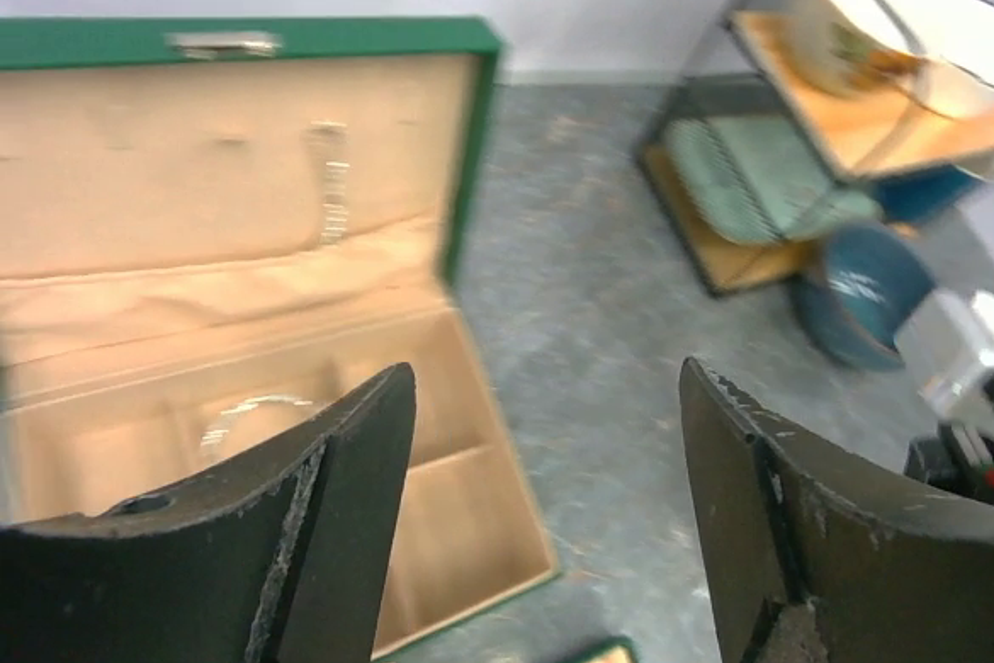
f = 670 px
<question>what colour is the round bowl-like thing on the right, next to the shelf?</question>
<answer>It's dark blue, with a teal tint.</answer>
<question>Can you confirm the open green box at column 474, row 138 lies to the right of the end effector? Answer in JSON.</question>
<answer>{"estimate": false}</answer>
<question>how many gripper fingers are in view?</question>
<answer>Two</answer>
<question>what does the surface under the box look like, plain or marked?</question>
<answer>It's mottled, with uneven lighter and darker patches.</answer>
<question>Would the hand remain short of the open green box at column 474, row 138 following a 0.5 meters forward move along its axis? Answer in JSON.</question>
<answer>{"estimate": false}</answer>
